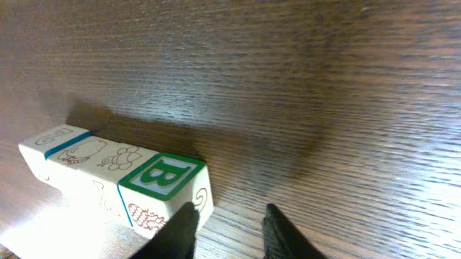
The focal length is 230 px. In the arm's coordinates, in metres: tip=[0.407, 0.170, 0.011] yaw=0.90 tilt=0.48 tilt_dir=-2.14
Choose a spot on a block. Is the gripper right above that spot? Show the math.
Block: pixel (168, 183)
Going straight down, the gripper lands at: (246, 187)
Error right in the picture ≈ -0.029 m
Error up in the picture ≈ 0.006 m
Picture right, in the arm's axes = (cos(yaw), sin(yaw)) = (cos(0.90), sin(0.90)) = (0.622, 0.783)
Picture up, in the arm's axes = (-sin(yaw), cos(yaw)) = (-0.783, 0.622)
Move = error right * picture right + error up * picture up = -0.029 * (0.622, 0.783) + 0.006 * (-0.783, 0.622) = (-0.023, -0.019) m
Goal = tip + move = (0.407, 0.170) + (-0.023, -0.019) = (0.384, 0.151) m
Distance to move = sqrt((-0.023)^2 + (-0.019)^2) = 0.030 m
Lined up (within 0.02 m)? 0.030 >= 0.02, so no
